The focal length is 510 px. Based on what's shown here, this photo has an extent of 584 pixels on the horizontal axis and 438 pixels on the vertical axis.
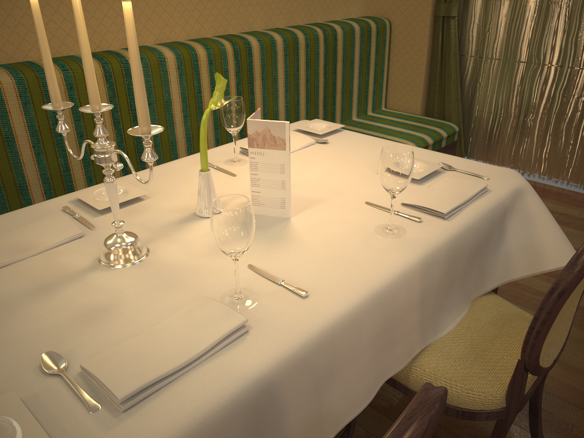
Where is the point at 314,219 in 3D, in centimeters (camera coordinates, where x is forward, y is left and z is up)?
(140, -6, 0)

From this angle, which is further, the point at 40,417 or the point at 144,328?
the point at 144,328

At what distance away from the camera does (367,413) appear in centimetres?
174

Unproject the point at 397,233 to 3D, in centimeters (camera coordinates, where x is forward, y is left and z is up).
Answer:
(132, -27, -4)

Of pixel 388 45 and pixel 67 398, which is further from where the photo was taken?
pixel 388 45

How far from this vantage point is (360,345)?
1.08 meters

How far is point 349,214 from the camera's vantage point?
4.66 feet

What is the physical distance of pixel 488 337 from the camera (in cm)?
134

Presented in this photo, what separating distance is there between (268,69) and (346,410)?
7.49 feet

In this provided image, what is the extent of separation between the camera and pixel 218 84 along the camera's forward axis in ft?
4.45

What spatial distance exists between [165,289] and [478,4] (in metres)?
3.26

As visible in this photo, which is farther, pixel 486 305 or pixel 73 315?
pixel 486 305

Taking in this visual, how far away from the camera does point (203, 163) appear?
1.37m

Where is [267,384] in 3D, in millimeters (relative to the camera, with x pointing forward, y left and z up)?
(895, 43, -293)

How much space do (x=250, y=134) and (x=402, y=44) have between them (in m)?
2.81

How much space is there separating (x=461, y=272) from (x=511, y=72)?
2.58 m

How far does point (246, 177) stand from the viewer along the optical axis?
1675mm

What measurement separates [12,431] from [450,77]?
3505 mm

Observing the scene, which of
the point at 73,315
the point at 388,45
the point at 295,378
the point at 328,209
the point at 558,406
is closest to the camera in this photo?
the point at 295,378

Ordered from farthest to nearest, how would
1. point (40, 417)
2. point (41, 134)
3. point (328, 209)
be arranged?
point (41, 134), point (328, 209), point (40, 417)

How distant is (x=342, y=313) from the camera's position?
104 centimetres

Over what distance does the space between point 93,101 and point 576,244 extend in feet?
8.60

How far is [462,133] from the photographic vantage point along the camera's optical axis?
3.73 meters
